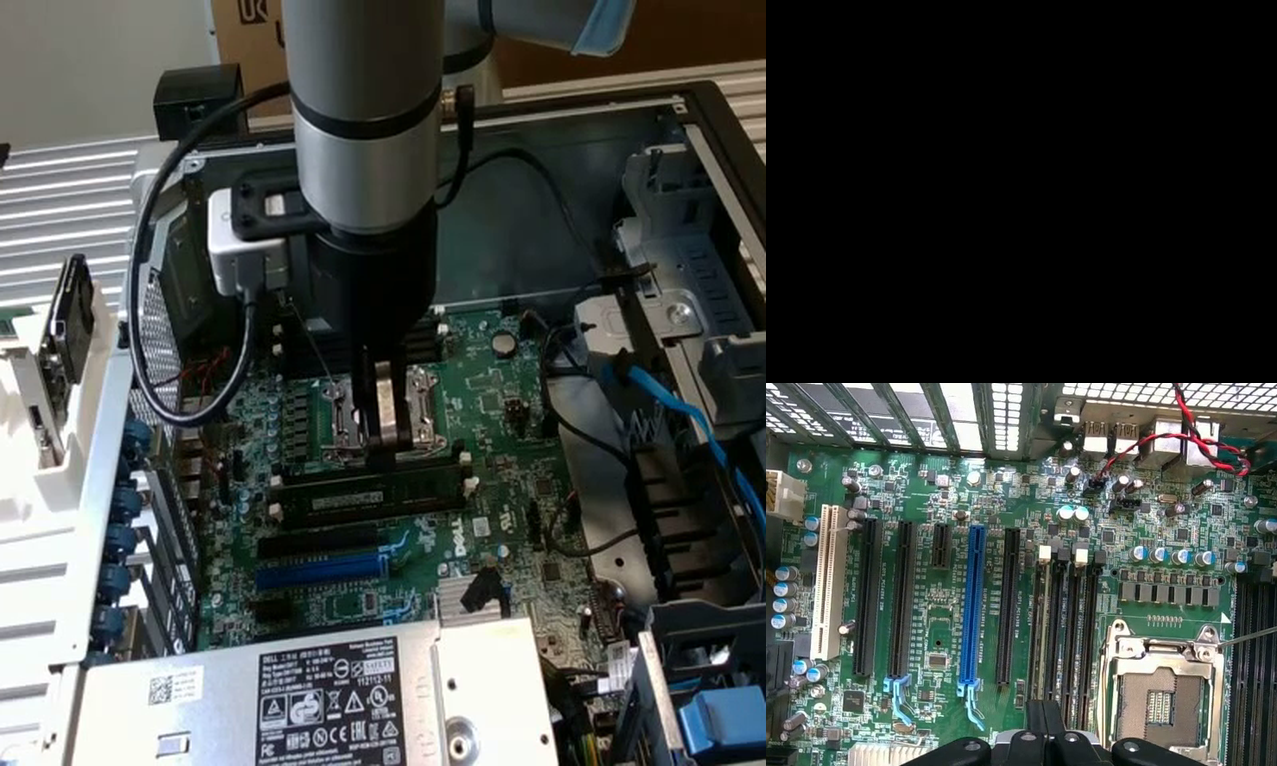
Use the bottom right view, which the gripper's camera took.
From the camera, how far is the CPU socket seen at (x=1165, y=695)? That's 20.4 centimeters.
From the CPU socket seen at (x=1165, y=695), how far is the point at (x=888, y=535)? They're about 19.2 centimeters apart.
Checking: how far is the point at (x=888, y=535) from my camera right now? Close to 20.2 centimeters.
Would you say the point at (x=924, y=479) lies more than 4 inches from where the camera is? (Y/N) Y
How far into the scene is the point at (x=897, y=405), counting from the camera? The depth is 15.5 centimeters.
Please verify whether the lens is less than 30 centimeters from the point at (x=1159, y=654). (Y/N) Y
